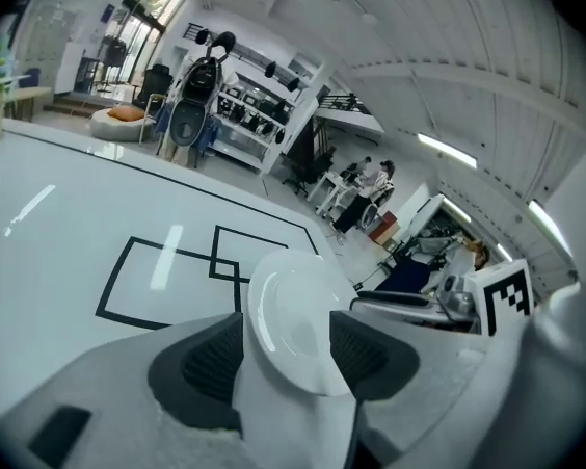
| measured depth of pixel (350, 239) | 3.36 m |
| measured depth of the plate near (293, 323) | 0.12 m |
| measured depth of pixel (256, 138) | 2.46 m |
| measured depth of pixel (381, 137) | 4.49 m |
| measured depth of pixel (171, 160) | 1.38 m |
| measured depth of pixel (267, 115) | 2.22 m |
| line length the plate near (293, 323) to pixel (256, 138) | 2.99 m |
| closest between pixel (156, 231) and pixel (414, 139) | Pixel (156, 231) |
